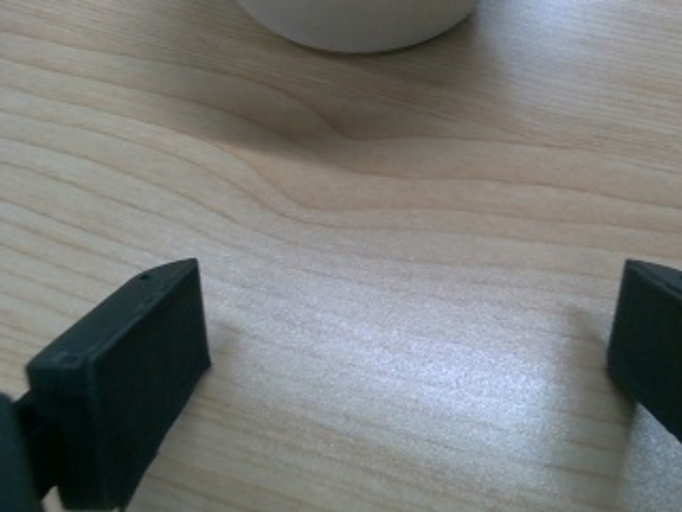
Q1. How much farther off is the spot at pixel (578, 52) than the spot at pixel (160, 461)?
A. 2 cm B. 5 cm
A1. B

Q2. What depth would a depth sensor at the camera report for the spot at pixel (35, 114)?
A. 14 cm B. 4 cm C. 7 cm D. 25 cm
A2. A

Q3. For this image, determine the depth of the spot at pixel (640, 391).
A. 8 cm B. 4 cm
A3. A

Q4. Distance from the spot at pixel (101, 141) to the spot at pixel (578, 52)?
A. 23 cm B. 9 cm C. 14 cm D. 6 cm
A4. C

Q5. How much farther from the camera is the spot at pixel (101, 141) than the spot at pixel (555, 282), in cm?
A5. 3 cm.

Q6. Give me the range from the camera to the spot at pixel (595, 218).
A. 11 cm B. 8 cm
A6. A

